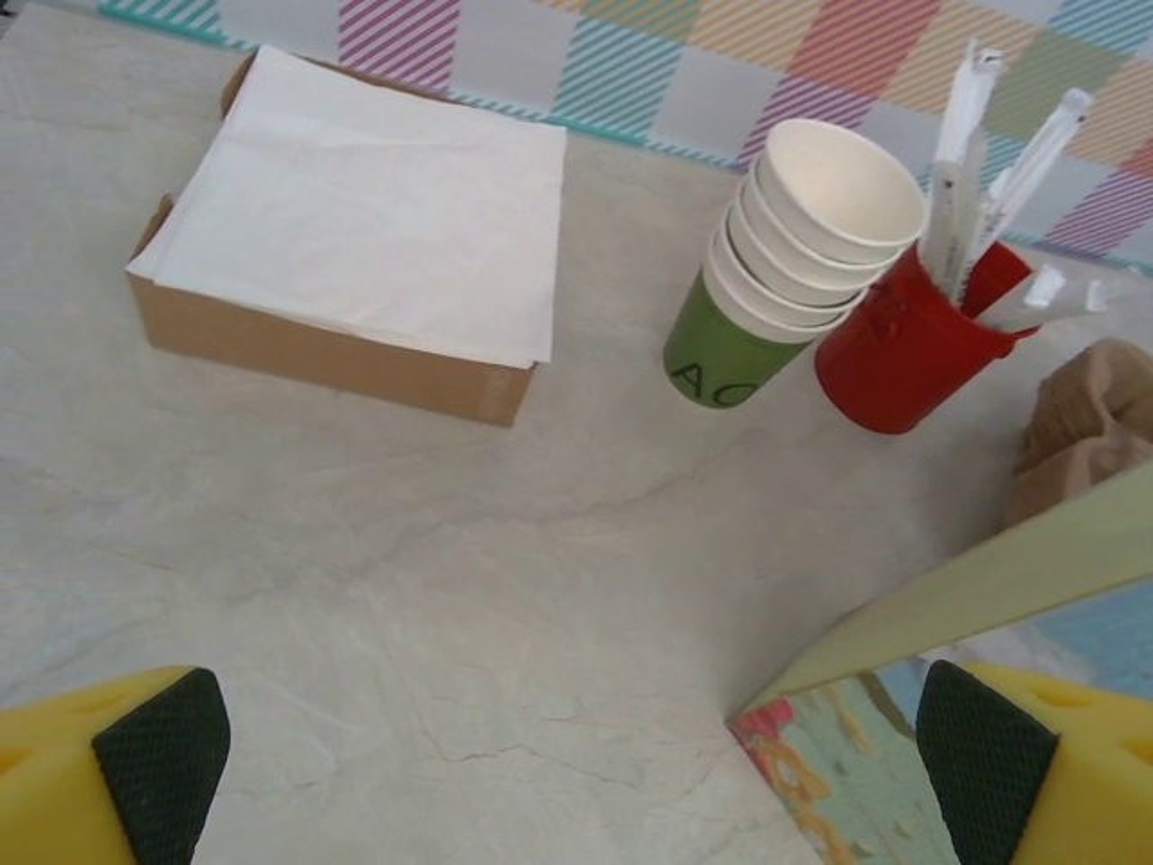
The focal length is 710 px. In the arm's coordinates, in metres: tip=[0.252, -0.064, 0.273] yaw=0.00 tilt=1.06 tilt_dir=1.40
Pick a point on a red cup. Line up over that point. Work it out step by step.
Red cup: at (907, 350)
Going straight down, the gripper lands at: (394, 839)
Offset right in the image: about 0.275 m
Offset up in the image: about 0.267 m
Image right, in the arm's axes = (cos(yaw), sin(yaw)) = (cos(0.00), sin(0.00)) = (1.000, 0.000)
Image up, in the arm's axes = (-sin(yaw), cos(yaw)) = (0.000, 1.000)
Move = offset right * image right + offset up * image up = 0.275 * (1.000, 0.000) + 0.267 * (0.000, 1.000) = (0.275, 0.267) m
Goal = tip + move = (0.252, -0.064) + (0.275, 0.267) = (0.527, 0.203) m
Distance to move = sqrt(0.275^2 + 0.267^2) = 0.383 m
Lined up before the move (within 0.02 m)? 0.383 >= 0.02, so no
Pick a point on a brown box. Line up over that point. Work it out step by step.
Brown box: at (186, 323)
Going straight down, the gripper lands at: (394, 839)
Offset right in the image: about -0.137 m
Offset up in the image: about 0.227 m
Image right, in the arm's axes = (cos(yaw), sin(yaw)) = (cos(0.00), sin(0.00)) = (1.000, 0.000)
Image up, in the arm's axes = (-sin(yaw), cos(yaw)) = (0.000, 1.000)
Move = offset right * image right + offset up * image up = -0.137 * (1.000, 0.000) + 0.227 * (0.000, 1.000) = (-0.137, 0.227) m
Goal = tip + move = (0.252, -0.064) + (-0.137, 0.227) = (0.115, 0.163) m
Distance to move = sqrt((-0.137)^2 + 0.227^2) = 0.265 m
Lined up before the move (within 0.02 m)? 0.265 >= 0.02, so no
